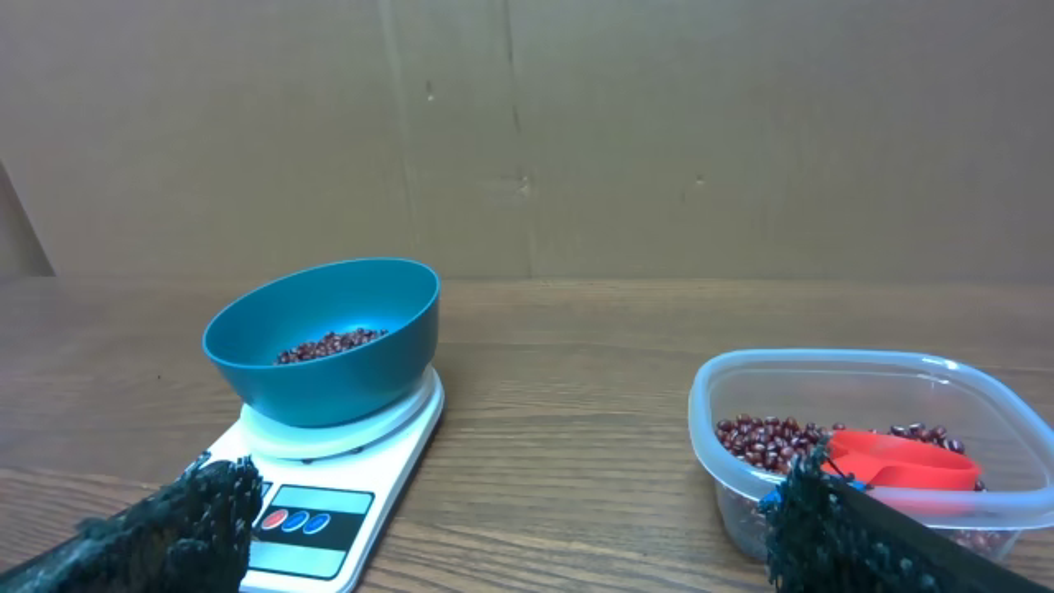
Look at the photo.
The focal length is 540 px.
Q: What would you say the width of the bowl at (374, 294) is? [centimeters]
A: 13.8 centimeters
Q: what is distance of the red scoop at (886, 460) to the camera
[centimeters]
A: 24.9 centimeters
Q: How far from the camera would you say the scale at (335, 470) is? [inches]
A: 13.5 inches
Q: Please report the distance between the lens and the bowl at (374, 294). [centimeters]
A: 46.3 centimeters
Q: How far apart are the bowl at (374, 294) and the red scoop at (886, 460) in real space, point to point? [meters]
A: 0.376 meters
